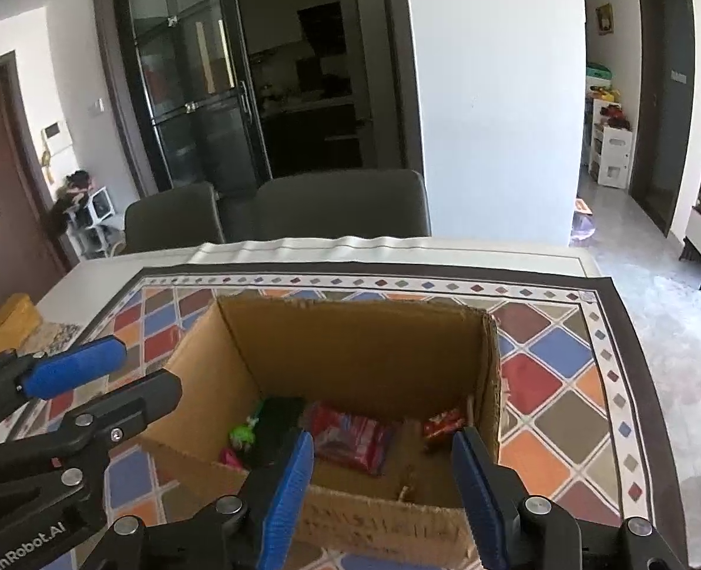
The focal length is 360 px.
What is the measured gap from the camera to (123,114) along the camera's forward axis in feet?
4.90

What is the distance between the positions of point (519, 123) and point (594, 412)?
1104 millimetres

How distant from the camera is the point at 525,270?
0.52 meters

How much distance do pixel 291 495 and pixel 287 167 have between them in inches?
141.83

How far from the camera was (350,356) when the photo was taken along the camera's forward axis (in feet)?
0.96

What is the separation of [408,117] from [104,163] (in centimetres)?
169.7

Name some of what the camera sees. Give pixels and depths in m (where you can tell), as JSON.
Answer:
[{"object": "colourful checked mat", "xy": [553, 379], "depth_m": 0.338}, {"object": "small wrapped candy", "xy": [445, 421], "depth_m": 0.289}, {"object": "yellow box", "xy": [4, 324]}]

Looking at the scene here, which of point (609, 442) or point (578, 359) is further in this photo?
point (578, 359)

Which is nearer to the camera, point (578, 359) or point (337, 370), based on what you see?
point (337, 370)

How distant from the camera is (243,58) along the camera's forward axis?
129.0cm

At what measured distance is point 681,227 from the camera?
1.63 meters

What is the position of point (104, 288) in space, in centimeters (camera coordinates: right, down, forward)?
(-60.6, -1.6, 74.6)

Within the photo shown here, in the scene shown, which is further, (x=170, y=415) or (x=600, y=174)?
(x=600, y=174)

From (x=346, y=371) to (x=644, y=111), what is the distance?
3.36 meters

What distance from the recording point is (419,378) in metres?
0.28

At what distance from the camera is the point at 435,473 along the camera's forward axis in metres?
0.28

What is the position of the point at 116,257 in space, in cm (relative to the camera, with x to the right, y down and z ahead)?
(-68.4, -10.4, 89.9)

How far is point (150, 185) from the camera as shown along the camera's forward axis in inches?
69.48
